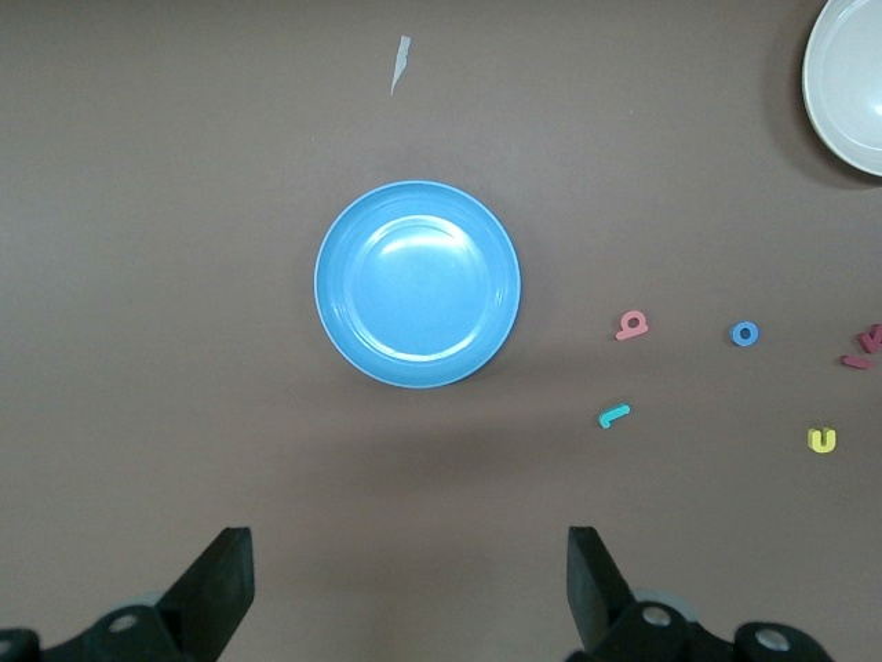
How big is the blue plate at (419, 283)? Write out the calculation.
True span ≈ 20.0 cm
Opposite edges: (313, 284), (521, 284)
Span in the image = 521 − 313 = 208 px
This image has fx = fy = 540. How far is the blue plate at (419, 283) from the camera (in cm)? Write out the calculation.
Depth = focal length × true span / span in the image = 540 × 20.0 / 208 = 51.9 cm
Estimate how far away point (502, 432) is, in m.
0.554
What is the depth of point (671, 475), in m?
0.555
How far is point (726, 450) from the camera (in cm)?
54.9
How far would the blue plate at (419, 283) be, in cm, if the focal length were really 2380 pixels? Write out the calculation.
Depth = focal length × true span / span in the image = 2380 × 20.0 / 208 = 228.8 cm
